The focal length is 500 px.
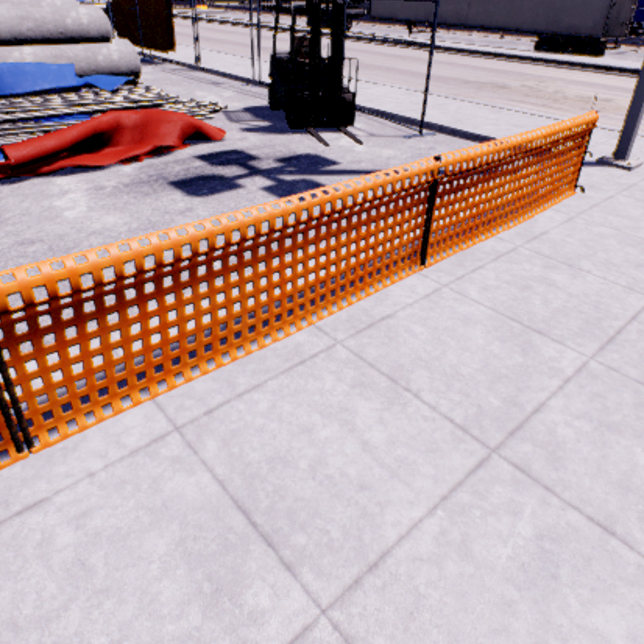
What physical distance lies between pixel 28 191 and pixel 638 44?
1280 inches

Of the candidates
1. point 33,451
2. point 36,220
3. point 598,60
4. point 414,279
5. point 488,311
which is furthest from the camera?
point 598,60

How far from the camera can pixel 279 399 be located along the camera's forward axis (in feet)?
10.2

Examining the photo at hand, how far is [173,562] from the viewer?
2308mm

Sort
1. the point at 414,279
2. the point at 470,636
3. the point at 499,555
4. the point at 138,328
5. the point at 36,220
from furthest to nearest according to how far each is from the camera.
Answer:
the point at 36,220 → the point at 414,279 → the point at 138,328 → the point at 499,555 → the point at 470,636

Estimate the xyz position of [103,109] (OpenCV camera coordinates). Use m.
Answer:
(-4.01, -3.92, 8.77)

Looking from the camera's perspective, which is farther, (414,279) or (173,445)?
(414,279)

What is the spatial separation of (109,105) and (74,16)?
190 inches

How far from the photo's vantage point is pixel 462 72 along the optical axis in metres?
17.5

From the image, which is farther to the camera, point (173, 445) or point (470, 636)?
point (173, 445)

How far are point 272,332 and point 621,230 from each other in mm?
4235

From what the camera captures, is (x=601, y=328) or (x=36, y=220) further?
(x=36, y=220)

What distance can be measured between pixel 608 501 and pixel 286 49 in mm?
24260

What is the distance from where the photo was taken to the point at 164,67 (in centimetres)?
1526

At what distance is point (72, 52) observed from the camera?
11.5m

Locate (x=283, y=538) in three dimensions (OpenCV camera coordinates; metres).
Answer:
(-0.18, 0.97, 2.41)

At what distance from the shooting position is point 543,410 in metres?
3.12

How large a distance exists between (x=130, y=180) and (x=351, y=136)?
396cm

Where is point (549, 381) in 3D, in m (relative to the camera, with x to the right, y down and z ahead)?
(1.49, 0.37, 3.34)

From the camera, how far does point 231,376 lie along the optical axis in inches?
129

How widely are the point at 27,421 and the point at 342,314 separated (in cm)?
216

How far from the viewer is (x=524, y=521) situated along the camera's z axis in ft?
8.27

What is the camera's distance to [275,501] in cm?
256
